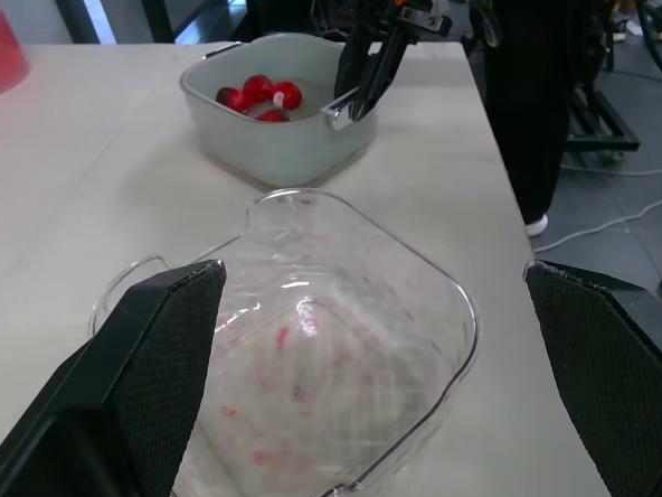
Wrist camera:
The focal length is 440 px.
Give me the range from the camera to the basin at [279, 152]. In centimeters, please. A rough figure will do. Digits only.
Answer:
35
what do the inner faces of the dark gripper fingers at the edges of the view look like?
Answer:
they have a fine, mesh-like texture.
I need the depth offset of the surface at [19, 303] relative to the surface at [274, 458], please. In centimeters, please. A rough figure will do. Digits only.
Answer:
8
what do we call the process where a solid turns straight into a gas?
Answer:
sublimation
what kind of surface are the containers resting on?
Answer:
they're on a plain white tabletop.
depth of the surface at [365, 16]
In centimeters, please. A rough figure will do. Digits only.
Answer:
32
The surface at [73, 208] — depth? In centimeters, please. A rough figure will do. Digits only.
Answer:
39
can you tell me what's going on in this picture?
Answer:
a robot's gripper is by the rim of a pale grey-green tub holding small round red items, with a clear plastic container closer to the camera.
